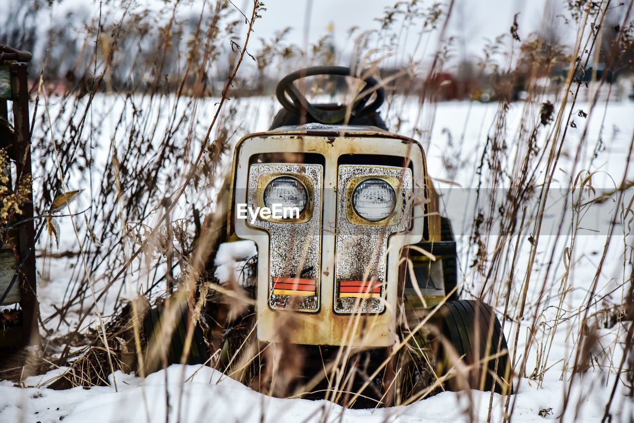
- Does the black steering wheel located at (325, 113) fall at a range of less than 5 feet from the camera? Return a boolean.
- False
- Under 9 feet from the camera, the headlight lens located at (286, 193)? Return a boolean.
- True
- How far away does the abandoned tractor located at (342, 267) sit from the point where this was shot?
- 6.2 feet.
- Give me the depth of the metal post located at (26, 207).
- 6.9 feet.
